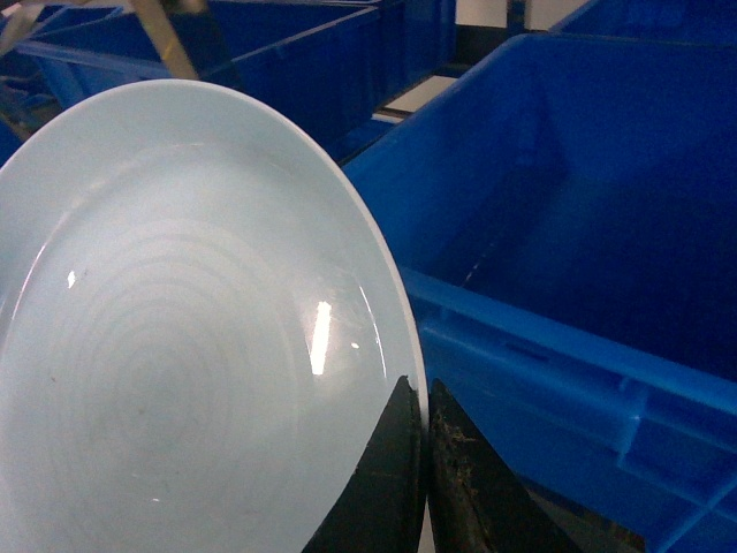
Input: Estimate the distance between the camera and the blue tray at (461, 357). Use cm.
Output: 23.1 cm
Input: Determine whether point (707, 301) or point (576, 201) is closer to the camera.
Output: point (707, 301)
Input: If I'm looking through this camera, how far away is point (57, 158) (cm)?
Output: 13.8 cm
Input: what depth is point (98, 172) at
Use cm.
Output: 14.2 cm
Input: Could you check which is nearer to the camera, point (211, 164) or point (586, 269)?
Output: point (211, 164)
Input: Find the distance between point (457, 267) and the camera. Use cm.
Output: 48.5 cm
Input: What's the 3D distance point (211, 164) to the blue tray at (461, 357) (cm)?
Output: 15.1 cm
